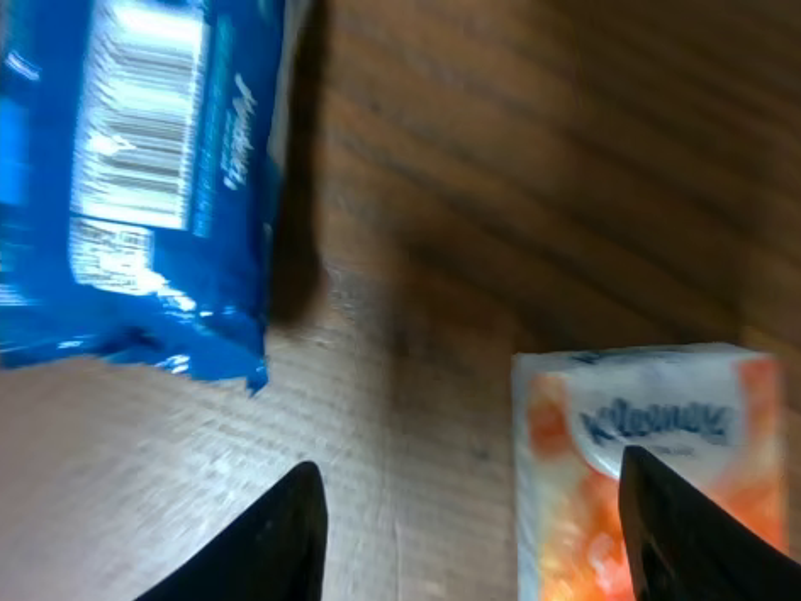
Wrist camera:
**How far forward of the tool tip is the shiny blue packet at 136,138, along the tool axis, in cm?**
2.0

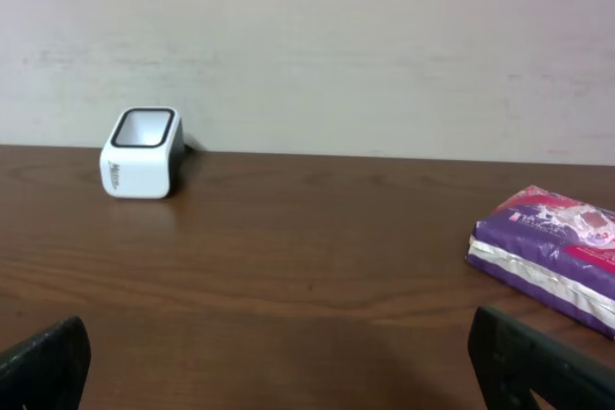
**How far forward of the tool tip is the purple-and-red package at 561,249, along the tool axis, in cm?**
19.9

